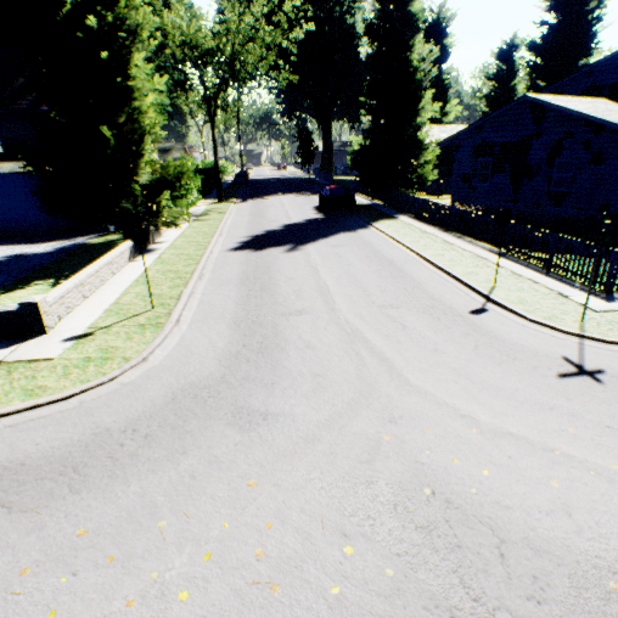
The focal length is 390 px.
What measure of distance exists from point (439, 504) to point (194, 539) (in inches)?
116

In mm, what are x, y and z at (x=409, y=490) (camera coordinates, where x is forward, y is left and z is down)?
(4959, -1294, 2339)

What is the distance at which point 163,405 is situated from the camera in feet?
22.6

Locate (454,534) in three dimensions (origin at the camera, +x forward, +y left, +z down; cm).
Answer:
(437, -166, 257)

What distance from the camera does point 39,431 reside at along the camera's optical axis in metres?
6.35

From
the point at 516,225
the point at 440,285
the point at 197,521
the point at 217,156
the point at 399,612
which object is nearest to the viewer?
the point at 399,612

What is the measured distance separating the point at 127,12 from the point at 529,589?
21397mm

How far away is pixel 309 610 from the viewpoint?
371 cm

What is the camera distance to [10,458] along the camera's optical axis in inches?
229

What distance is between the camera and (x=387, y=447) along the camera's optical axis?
5.71 meters

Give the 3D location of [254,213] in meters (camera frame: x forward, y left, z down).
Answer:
(29.03, 3.98, -7.07)

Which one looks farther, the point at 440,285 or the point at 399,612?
the point at 440,285

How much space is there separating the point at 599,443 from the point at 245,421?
17.6ft

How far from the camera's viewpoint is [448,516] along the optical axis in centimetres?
459

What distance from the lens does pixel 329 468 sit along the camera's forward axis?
535cm

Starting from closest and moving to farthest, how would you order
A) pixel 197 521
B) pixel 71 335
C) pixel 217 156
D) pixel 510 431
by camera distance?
pixel 197 521 → pixel 510 431 → pixel 71 335 → pixel 217 156

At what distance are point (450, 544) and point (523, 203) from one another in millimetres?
22679

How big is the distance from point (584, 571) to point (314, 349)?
5.71m

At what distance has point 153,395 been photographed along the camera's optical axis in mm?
7168

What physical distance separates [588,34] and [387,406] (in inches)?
1954

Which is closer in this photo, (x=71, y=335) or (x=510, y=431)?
(x=510, y=431)

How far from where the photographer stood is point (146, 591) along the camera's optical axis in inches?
155

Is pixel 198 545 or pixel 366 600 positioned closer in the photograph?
pixel 366 600
